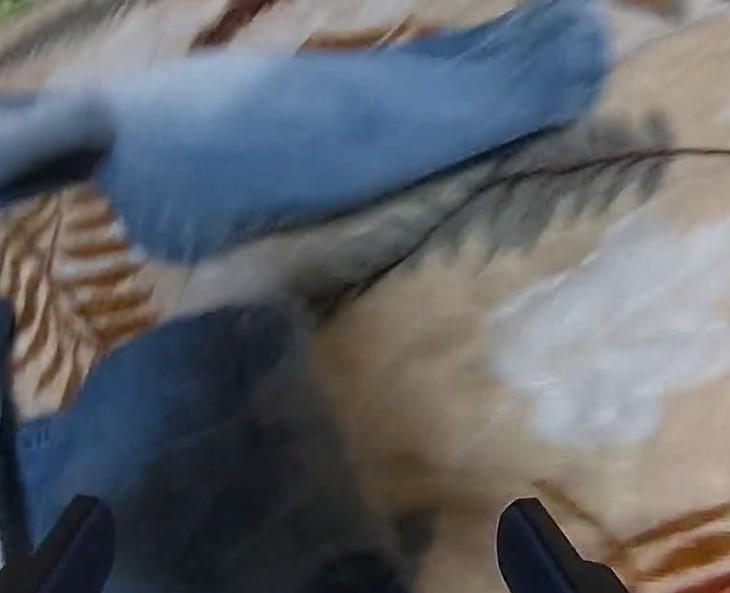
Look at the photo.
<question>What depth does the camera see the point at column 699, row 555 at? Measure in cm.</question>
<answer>15.8</answer>
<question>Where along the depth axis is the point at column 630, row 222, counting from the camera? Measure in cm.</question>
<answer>21.8</answer>
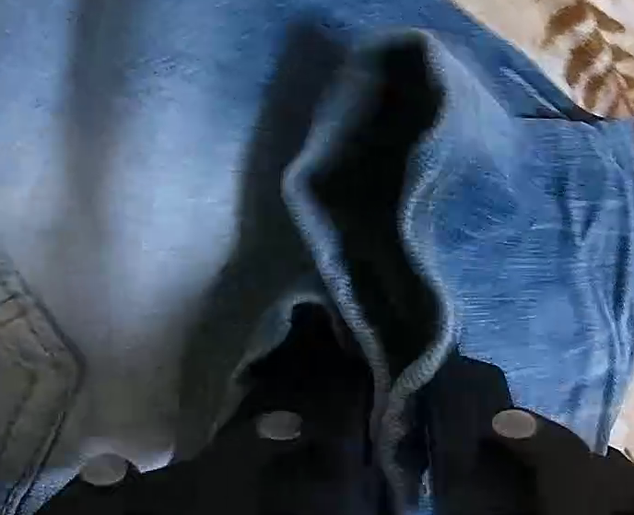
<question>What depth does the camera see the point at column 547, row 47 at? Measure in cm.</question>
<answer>20.5</answer>
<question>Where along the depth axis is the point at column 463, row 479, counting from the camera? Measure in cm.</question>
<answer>7.5</answer>
